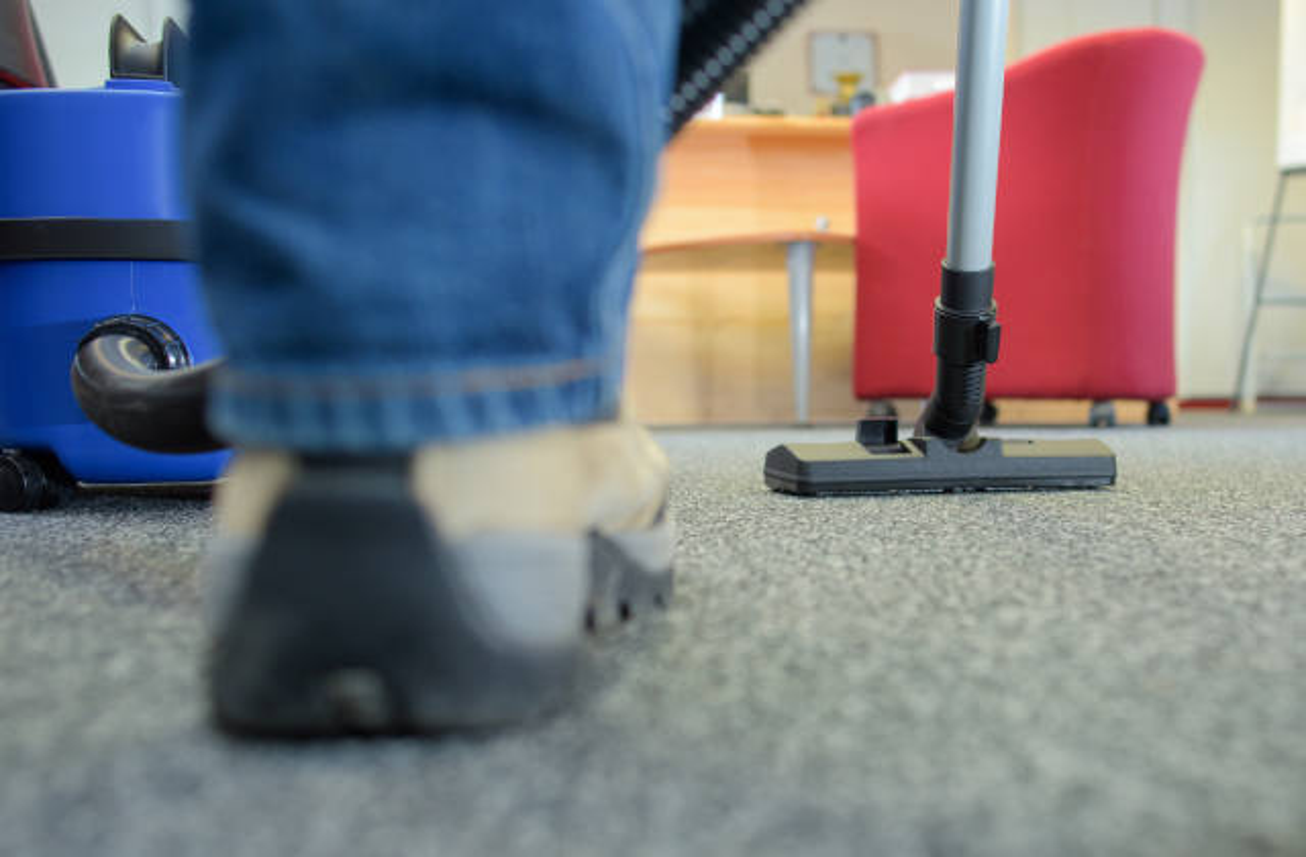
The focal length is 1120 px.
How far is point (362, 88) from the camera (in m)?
0.387
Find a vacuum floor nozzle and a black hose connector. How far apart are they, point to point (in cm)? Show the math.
Vacuum floor nozzle: at (935, 464), depth ≈ 86.0 cm
Black hose connector: at (962, 354), depth ≈ 81.4 cm
Difference in the image plane ≈ 8.2 cm
Depth difference = 86.0 - 81.4 = 4.6 cm
Total distance = √(difference in the image plane² + depth difference²) = √(8.2² + 4.6²) = 9.4 cm
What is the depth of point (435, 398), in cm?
39.5
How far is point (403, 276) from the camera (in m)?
0.391
